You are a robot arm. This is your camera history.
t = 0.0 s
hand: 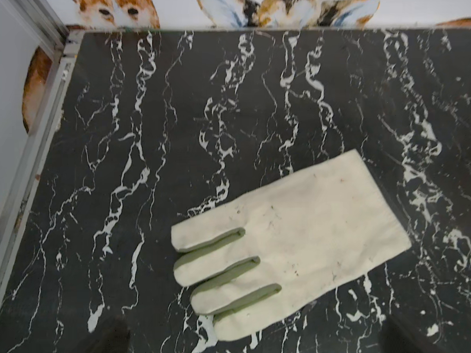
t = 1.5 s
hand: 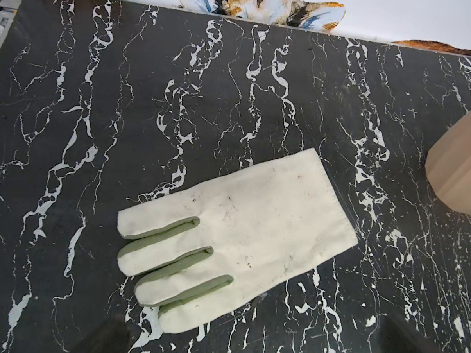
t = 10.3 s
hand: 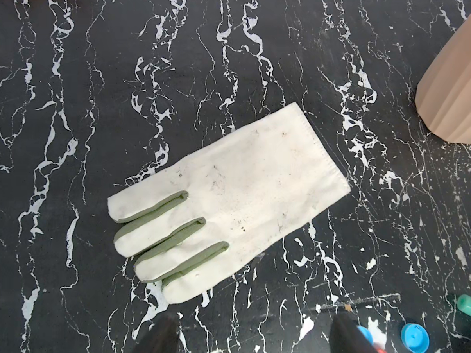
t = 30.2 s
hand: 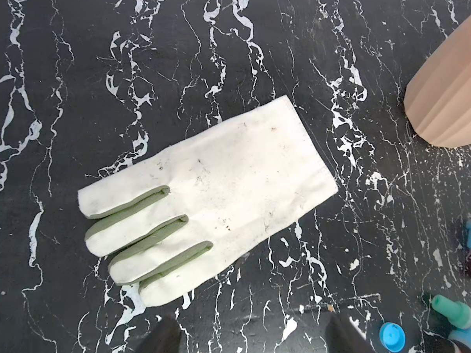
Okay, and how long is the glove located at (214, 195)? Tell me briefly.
Roughly 9.8 in at its longest.

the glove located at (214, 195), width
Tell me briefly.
roughly 5.3 in

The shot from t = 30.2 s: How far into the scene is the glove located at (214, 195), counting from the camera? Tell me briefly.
Estimated at 11.1 in.

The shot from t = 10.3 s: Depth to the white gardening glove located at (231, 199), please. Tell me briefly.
11.7 in, roughly.

